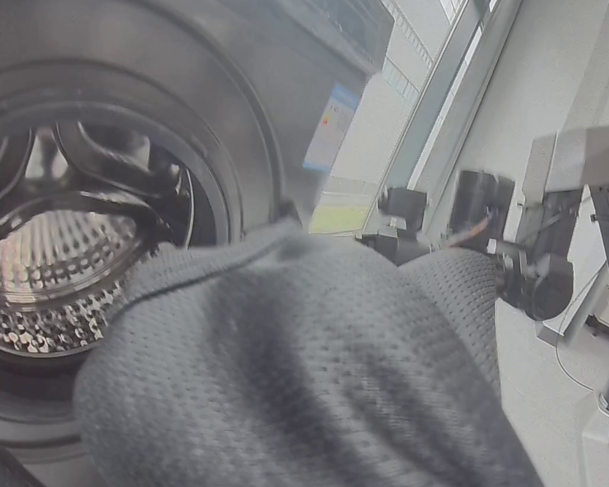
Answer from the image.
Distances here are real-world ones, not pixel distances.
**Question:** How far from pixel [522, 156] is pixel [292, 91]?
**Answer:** It comes to 219.7cm.

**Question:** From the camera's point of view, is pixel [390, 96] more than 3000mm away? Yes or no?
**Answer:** no

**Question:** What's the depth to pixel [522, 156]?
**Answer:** Roughly 175.8cm.

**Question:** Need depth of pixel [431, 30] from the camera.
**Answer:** About 141.6cm from the camera.

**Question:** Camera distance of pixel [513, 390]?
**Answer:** Estimated at 97.8cm.

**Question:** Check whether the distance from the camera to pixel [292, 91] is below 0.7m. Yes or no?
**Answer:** yes

